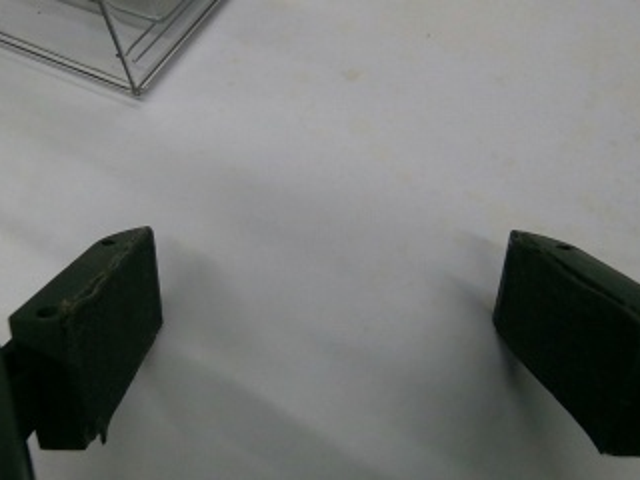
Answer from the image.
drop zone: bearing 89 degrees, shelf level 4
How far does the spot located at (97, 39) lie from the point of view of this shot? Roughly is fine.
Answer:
0.14 m
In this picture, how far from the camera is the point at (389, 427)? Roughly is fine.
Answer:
0.09 m
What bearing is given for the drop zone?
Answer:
The drop zone's bearing is 89 degrees.
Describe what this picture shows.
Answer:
Two dark gripper fingers are spread apart over a pale, lightly stained surface, with part of a metal wire rack or basket at the upper left.
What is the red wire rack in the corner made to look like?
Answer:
The wire rack isn't red; it is a silvery metal color.
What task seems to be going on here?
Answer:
It's not clear, as the gripper is open and holding nothing above a pale surface.
